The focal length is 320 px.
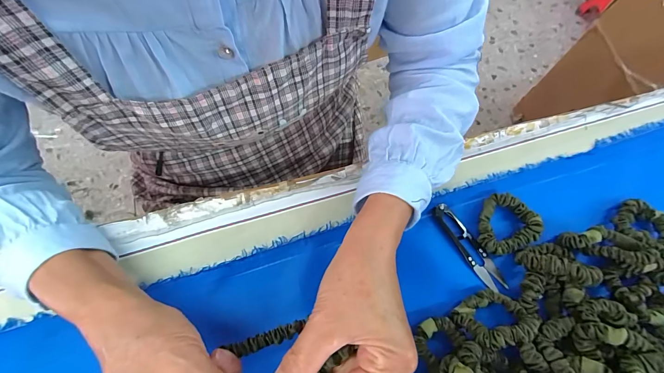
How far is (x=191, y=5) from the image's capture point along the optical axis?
0.204 m

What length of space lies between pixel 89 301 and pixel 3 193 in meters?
0.140

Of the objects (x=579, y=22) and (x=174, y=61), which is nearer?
(x=174, y=61)

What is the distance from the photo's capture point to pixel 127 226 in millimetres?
319

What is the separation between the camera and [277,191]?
34.0cm

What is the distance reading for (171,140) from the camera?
28.4 centimetres

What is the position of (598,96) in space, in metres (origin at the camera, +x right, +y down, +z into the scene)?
(0.717, -0.242, 0.855)

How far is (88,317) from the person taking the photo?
0.204 meters

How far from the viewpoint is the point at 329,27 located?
0.248 meters

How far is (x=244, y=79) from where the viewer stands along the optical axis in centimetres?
24.9

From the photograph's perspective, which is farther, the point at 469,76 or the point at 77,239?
the point at 469,76

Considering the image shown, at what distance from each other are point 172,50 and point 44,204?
18.1 centimetres

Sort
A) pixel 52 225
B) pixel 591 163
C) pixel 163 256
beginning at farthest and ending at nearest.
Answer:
1. pixel 591 163
2. pixel 163 256
3. pixel 52 225

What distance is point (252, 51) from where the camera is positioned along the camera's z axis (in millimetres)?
246

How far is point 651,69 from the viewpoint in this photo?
28.88 inches

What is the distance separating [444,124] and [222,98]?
0.619 feet

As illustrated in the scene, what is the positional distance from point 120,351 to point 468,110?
1.066ft

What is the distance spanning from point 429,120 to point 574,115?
238 millimetres

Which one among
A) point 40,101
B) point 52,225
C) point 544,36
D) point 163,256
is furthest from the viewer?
point 544,36

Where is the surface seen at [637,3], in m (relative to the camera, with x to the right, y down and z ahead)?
(0.721, -0.433, 0.750)

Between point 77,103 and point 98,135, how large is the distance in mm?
47

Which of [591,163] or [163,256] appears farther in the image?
[591,163]

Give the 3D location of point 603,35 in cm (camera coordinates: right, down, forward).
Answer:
(70.6, -39.2, 82.6)
